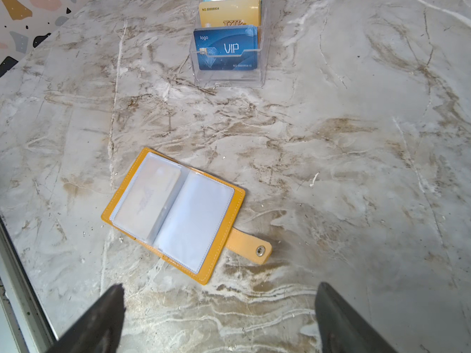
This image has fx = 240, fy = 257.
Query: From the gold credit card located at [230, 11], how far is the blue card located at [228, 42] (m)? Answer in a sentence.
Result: The Euclidean distance from the gold credit card located at [230, 11] to the blue card located at [228, 42] measures 0.041 m.
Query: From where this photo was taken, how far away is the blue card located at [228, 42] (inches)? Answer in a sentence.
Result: Relative to the camera, the blue card located at [228, 42] sits at a depth of 13.0 in.
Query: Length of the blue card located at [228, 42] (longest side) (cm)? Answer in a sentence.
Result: End to end, the blue card located at [228, 42] spans about 8.8 cm.
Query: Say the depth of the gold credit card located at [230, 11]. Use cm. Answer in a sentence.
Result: The camera sees the gold credit card located at [230, 11] at a depth of 33.0 cm.
